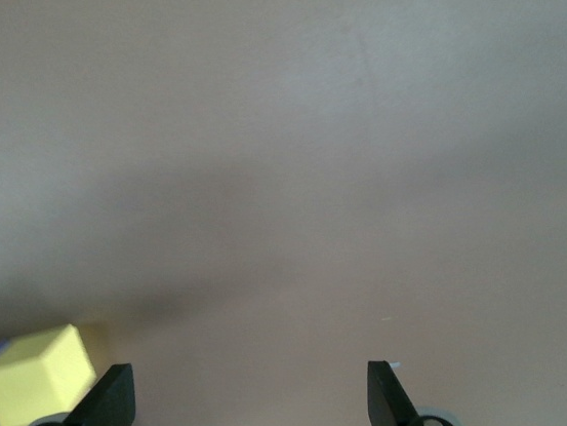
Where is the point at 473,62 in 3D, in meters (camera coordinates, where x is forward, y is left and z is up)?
(0.368, -0.174, 0.138)

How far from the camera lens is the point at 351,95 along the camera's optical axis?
0.37 m

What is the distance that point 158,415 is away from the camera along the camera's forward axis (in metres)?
0.42

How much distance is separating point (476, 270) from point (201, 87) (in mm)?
327

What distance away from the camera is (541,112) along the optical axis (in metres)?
0.38

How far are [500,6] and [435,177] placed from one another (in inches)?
6.27

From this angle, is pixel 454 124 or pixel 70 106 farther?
pixel 454 124

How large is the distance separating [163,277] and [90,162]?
0.13 m

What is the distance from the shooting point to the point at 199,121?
0.36 m

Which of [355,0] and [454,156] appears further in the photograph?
[454,156]

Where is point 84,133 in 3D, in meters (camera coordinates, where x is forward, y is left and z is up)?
(0.354, 0.179, 0.071)

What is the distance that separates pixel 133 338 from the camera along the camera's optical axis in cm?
39.9

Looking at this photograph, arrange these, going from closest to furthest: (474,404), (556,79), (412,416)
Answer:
(412,416) < (556,79) < (474,404)

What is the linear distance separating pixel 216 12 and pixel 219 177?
0.464 feet

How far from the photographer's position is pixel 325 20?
1.150 feet

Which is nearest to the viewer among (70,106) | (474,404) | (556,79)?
(70,106)

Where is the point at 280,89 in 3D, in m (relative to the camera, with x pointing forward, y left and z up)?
(0.360, 0.003, 0.111)

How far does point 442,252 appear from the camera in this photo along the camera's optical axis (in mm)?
405

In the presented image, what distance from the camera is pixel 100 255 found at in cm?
37.8

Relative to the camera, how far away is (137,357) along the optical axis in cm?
40.4

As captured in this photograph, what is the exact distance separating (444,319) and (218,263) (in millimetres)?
246

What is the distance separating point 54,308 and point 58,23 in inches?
10.37

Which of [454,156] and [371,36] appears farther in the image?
[454,156]
